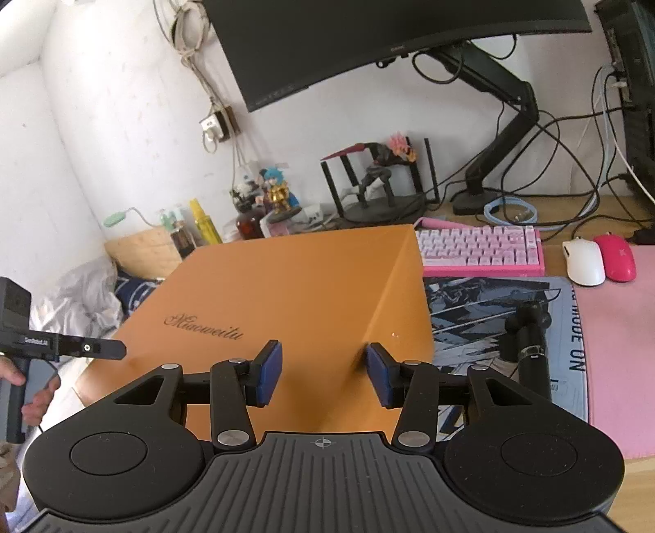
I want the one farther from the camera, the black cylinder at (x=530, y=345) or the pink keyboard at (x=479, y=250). The pink keyboard.
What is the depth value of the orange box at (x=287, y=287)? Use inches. The camera is 8.0 inches from the orange box at (x=287, y=287).
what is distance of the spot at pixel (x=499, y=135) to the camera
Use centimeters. Estimated at 50.1 centimeters.
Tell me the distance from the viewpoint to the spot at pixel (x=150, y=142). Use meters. Roughly 1.076 meters.
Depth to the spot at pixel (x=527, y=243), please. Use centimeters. About 37.7 centimeters from the camera.
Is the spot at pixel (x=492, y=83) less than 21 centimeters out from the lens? no
